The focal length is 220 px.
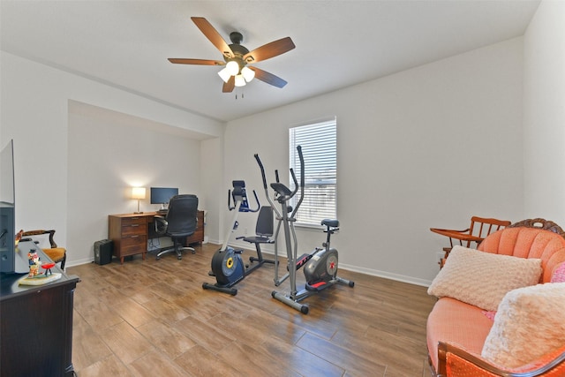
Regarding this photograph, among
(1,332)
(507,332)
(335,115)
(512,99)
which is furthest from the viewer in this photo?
(335,115)

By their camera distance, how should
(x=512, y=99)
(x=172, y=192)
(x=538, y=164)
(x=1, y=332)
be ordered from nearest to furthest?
(x=1, y=332), (x=538, y=164), (x=512, y=99), (x=172, y=192)

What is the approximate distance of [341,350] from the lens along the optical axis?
1.67 metres

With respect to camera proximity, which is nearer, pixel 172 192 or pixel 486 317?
pixel 486 317

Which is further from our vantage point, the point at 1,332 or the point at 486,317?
the point at 486,317

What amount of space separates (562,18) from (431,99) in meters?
1.27

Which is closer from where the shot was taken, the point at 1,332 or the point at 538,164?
the point at 1,332

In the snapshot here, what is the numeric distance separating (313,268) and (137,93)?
12.6 feet

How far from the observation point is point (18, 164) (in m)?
2.67

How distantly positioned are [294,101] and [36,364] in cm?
395

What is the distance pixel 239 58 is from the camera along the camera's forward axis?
7.19 feet

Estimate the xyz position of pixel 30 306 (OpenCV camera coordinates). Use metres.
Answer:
(-1.25, 0.59, 1.10)

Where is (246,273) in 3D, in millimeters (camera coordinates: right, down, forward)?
(-501, 1187, 3098)

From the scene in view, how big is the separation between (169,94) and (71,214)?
8.29 ft

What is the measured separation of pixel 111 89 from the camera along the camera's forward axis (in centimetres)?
339

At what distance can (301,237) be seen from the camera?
152 inches

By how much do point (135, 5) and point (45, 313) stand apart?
92.8 inches

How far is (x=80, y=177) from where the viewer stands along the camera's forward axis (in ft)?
12.1

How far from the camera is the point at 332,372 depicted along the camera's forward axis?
4.79 feet

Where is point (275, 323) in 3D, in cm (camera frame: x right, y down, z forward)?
(-6, 122, 200)

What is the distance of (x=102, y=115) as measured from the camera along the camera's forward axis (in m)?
3.67

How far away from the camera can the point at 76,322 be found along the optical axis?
6.45 ft

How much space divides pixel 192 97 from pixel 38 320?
344 centimetres
